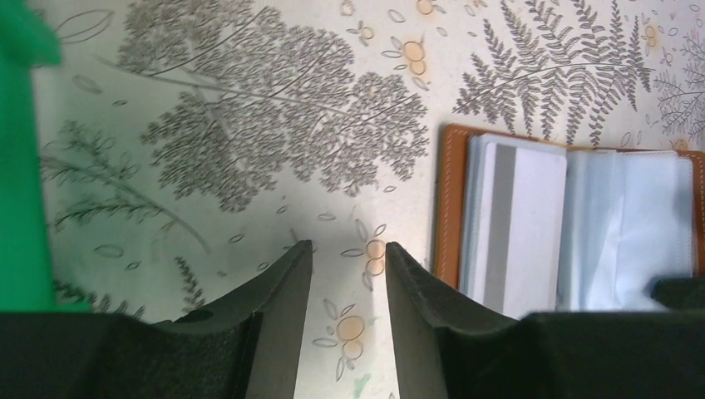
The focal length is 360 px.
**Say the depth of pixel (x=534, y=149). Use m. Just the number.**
0.18

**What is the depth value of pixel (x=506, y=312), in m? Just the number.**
0.18

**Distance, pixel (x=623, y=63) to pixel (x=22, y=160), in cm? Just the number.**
31

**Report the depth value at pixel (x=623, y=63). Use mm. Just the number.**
223

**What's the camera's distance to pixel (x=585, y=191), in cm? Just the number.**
19

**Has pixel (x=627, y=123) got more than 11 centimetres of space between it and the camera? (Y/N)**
Y

